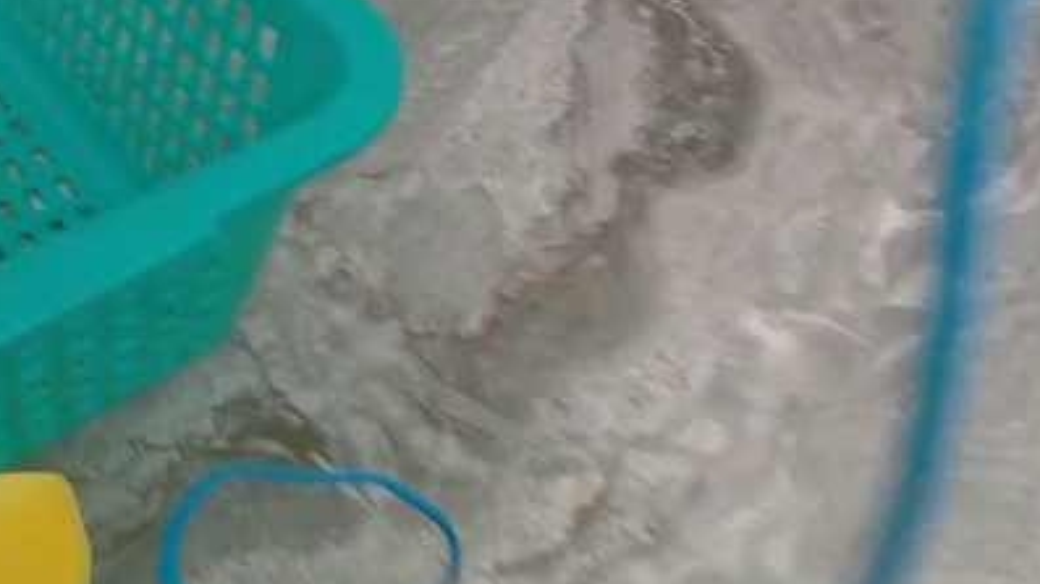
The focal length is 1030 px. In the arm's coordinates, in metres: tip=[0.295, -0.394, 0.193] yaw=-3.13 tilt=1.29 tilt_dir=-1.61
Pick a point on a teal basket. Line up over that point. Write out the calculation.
Teal basket: pixel (45, 74)
Where the gripper would land: below the picture
Gap right in the picture ≈ -0.156 m
Gap up in the picture ≈ 0.220 m
Picture right, in the arm's axes = (cos(yaw), sin(yaw)) = (cos(-3.13), sin(-3.13)) = (-1.000, -0.012)
Picture up, in the arm's axes = (-sin(yaw), cos(yaw)) = (0.012, -1.000)
Move = gap right * picture right + gap up * picture up = -0.156 * (-1.000, -0.012) + 0.220 * (0.012, -1.000) = (0.159, -0.218) m
New position = tip + move = (0.295, -0.394) + (0.159, -0.218) = (0.454, -0.612) m
Length of the move = sqrt(0.159^2 + (-0.218)^2) = 0.270 m
Lined up already (within 0.02 m)? 0.270 >= 0.02, so no
